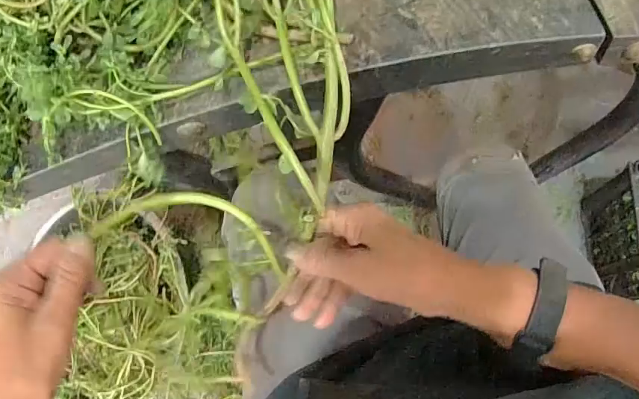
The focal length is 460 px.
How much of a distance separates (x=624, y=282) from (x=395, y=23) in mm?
778

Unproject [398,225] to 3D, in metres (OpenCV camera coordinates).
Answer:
(0.052, 0.016, 0.300)

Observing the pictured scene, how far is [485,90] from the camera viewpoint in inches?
43.20

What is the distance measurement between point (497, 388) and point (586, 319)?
0.075 metres

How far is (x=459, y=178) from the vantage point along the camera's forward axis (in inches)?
21.27

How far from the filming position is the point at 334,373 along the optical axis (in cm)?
37.5

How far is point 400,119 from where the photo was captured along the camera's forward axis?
1.157 metres

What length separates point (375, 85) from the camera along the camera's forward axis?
33.1 cm

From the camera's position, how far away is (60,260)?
0.780ft

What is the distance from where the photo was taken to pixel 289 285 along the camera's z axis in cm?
34.1

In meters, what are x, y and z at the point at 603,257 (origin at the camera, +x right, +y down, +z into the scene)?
(0.639, 0.107, 0.883)

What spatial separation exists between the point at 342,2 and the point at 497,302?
24.5 cm

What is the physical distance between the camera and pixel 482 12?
0.312 meters

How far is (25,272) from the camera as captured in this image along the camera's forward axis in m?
0.225

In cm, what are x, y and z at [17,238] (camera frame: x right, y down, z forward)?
(-100.5, 10.1, 129.4)
